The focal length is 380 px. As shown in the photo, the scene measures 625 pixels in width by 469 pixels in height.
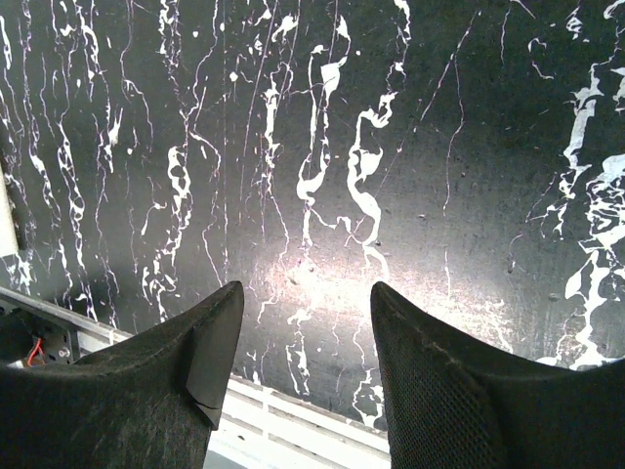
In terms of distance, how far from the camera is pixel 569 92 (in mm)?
195

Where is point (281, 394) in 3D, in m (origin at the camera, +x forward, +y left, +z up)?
(0.330, 0.027, -0.134)

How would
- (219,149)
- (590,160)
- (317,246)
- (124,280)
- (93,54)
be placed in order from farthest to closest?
(124,280), (93,54), (219,149), (317,246), (590,160)

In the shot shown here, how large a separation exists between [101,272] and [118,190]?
10.3 cm

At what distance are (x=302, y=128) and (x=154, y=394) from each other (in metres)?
0.23

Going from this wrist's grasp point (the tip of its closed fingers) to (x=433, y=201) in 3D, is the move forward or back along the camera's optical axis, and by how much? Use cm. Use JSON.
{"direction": "forward", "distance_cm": 8.9}

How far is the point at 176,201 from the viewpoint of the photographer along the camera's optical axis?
1.117 ft

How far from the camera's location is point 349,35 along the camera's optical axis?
24.0 cm

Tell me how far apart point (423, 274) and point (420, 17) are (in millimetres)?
155

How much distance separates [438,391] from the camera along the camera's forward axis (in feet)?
0.23

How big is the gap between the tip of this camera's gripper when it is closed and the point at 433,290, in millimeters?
129

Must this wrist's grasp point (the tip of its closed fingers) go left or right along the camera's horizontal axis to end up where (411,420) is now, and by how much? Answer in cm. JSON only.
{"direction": "right", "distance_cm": 2.5}

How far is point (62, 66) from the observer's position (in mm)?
374

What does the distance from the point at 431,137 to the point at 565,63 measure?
0.244ft

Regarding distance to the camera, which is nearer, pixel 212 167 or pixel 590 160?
pixel 590 160

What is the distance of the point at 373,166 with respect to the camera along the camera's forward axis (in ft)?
0.82

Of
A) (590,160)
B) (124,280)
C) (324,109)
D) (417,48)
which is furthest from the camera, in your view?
(124,280)

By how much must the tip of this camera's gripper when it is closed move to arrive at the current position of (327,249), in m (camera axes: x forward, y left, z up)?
(0.130, -0.013, 0.012)

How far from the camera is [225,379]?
4.56 inches

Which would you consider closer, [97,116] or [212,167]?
[212,167]

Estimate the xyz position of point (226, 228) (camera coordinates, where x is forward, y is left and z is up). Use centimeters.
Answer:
(32.0, 7.3, 0.9)

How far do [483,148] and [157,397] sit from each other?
0.21 m

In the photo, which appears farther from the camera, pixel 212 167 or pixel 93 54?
pixel 93 54

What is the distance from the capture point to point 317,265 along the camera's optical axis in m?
0.29

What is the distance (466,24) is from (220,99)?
0.18 metres

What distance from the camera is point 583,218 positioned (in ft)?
0.67

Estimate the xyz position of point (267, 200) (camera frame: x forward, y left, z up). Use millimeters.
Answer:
(295, 35, 29)
